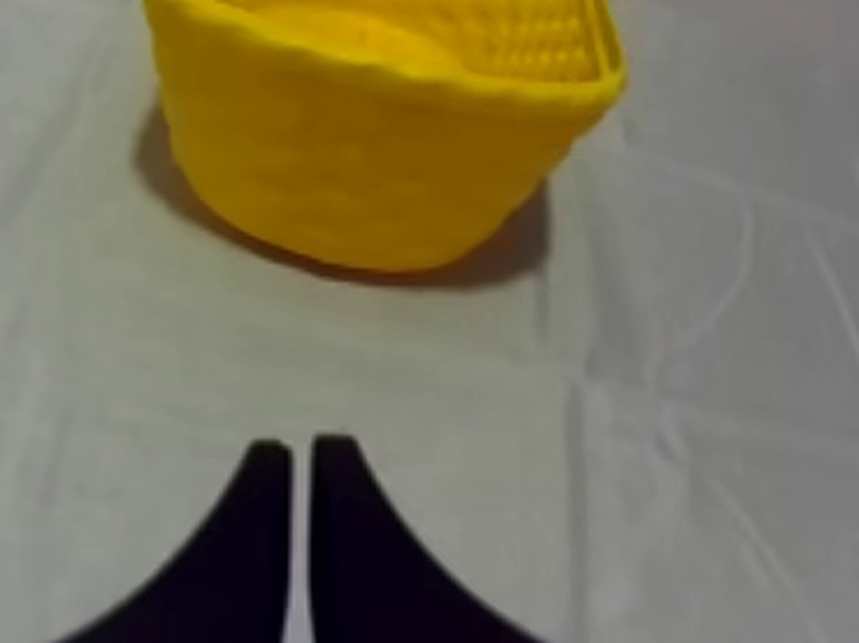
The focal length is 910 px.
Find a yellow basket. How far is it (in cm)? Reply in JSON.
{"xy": [367, 126], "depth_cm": 29.5}
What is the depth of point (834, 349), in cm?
40.5
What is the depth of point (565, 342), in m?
0.366
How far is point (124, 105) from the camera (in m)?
0.403
